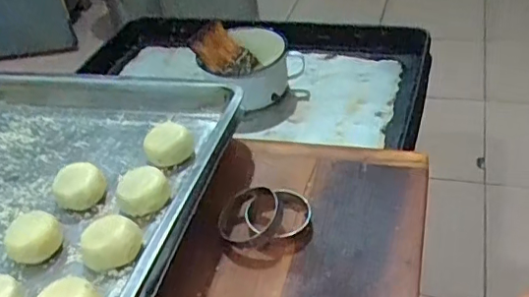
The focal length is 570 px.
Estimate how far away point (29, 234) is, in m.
0.52
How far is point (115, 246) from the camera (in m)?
0.51
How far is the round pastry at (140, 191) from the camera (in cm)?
57.1
